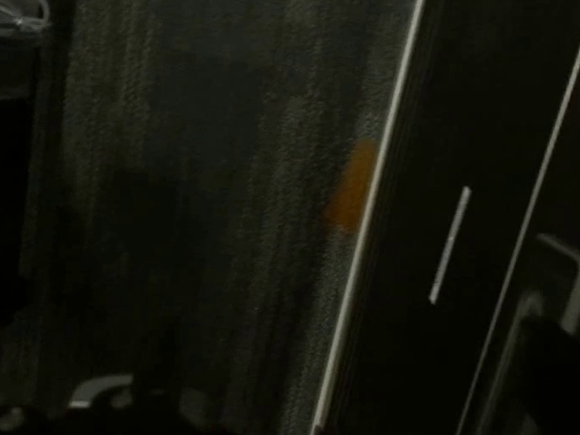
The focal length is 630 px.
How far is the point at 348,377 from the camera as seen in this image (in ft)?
2.462

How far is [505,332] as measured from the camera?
37.7 centimetres

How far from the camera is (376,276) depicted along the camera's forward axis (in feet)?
2.404

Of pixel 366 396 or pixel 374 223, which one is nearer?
pixel 366 396

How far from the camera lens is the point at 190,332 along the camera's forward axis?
1.037 metres

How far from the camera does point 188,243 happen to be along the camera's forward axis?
99.9 cm

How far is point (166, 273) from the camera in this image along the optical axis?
1009mm

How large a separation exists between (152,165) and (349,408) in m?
0.481

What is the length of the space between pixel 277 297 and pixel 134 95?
39.3 cm

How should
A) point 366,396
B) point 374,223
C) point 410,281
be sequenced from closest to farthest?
point 410,281 → point 366,396 → point 374,223

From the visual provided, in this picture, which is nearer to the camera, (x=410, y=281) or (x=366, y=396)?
(x=410, y=281)

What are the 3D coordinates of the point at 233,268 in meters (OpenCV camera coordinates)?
(-0.093, 0.083, 1.014)

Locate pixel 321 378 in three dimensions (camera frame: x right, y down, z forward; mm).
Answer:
(54, 276, 1068)

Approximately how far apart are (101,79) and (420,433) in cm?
69.7

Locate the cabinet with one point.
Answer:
(450, 130)

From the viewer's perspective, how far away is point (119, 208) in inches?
38.49

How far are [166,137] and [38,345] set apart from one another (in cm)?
42.3

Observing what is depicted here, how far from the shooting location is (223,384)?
3.491 feet
